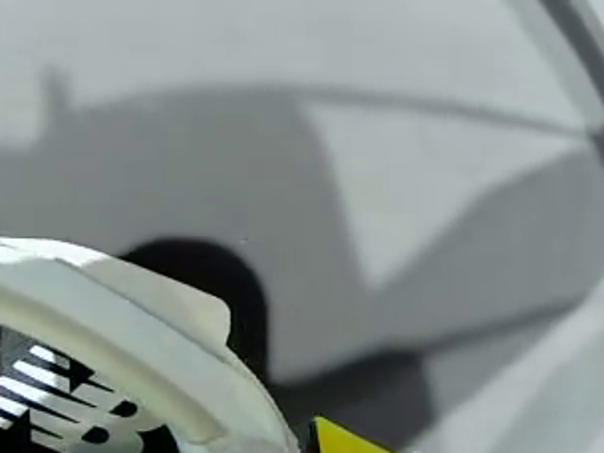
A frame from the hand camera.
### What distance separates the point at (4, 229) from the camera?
About 13.3 centimeters

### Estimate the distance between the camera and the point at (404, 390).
About 19.1 centimeters

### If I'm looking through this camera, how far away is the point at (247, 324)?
About 16.5 centimeters

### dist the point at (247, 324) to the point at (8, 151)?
About 12.1 centimeters

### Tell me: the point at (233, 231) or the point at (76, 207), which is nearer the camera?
The point at (76, 207)

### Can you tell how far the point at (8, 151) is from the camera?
About 13.4 centimeters

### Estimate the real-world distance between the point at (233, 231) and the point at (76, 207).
About 6.3 centimeters

